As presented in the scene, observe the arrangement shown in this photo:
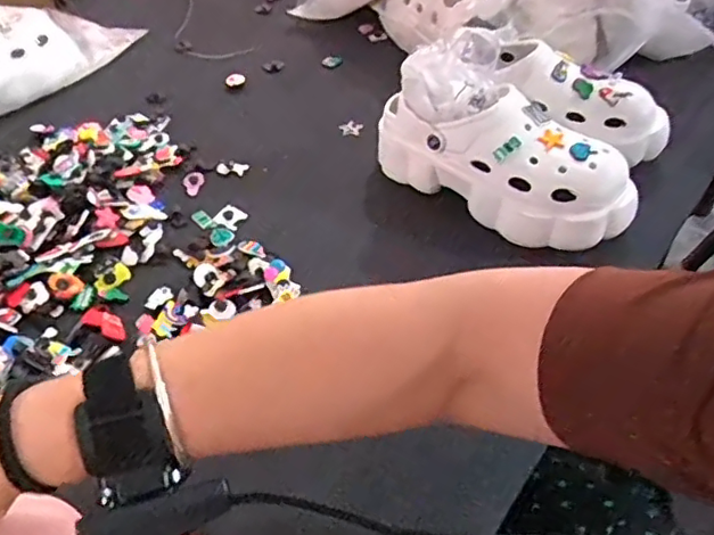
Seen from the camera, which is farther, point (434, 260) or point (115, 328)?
point (434, 260)

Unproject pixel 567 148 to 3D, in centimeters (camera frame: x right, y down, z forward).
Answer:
(19.5, -11.0, 59.4)

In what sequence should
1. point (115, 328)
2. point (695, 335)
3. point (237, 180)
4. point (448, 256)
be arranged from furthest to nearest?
point (237, 180) > point (448, 256) > point (115, 328) > point (695, 335)

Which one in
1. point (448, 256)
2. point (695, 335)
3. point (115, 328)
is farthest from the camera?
point (448, 256)

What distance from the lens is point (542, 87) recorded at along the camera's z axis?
66.3cm

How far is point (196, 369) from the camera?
29.3 cm

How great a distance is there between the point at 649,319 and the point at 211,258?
43.8cm

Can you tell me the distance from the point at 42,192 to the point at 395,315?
523mm

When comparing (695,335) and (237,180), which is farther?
(237,180)

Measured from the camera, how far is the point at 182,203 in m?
0.689

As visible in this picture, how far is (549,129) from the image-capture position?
60.7cm

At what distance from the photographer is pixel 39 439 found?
0.277 m

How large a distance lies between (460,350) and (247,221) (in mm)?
410

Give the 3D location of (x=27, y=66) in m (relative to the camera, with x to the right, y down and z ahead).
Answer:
(-0.424, -0.259, 0.825)

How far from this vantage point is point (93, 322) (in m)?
0.564

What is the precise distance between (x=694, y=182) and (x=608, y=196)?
2.144ft

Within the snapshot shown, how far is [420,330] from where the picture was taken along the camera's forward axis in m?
0.304

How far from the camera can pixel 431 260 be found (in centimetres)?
64.1

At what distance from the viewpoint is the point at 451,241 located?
64.0cm

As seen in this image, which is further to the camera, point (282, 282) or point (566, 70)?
point (566, 70)

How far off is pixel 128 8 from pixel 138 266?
2.350ft

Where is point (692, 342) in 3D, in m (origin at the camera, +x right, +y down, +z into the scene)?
(0.137, 0.030, 0.262)

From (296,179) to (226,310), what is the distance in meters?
0.203
